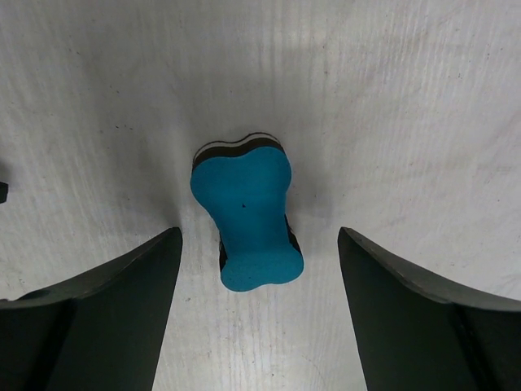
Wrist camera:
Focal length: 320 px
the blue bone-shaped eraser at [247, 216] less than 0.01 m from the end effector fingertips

No

